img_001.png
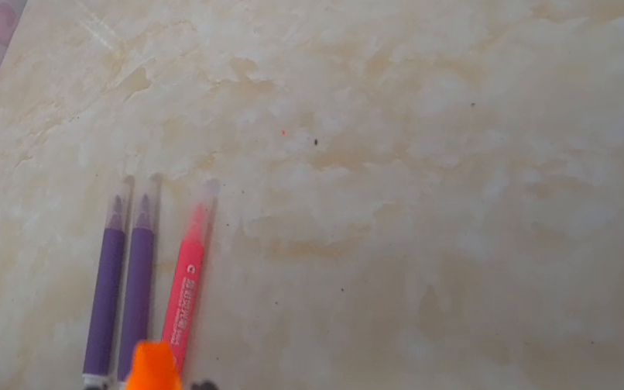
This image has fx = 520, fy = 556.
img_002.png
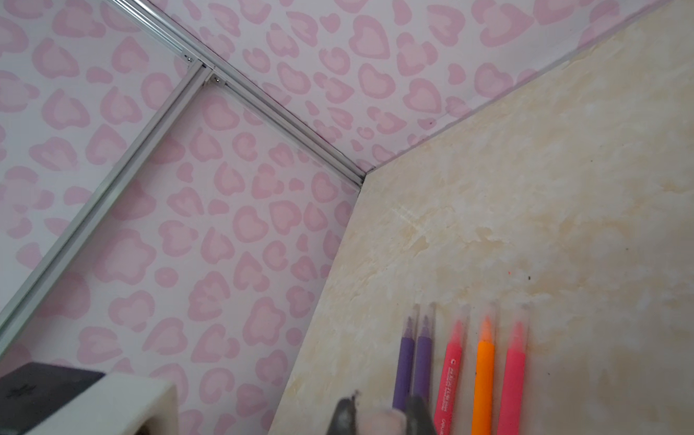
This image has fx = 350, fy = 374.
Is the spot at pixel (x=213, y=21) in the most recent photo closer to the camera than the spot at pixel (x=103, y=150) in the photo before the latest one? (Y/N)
N
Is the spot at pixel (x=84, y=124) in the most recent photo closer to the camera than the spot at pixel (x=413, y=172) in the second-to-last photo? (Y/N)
N
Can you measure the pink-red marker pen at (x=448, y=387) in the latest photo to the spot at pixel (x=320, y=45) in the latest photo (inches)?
21.4 inches
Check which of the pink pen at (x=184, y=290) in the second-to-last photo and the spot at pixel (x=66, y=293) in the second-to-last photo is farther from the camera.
the spot at pixel (x=66, y=293) in the second-to-last photo
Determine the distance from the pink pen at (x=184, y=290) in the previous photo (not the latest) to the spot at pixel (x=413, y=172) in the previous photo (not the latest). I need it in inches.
5.7 inches
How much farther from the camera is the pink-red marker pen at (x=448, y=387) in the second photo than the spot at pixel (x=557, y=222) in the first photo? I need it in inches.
2.2 inches
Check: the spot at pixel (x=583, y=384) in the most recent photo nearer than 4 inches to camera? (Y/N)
N
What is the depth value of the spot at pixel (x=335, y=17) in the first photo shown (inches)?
14.2 inches
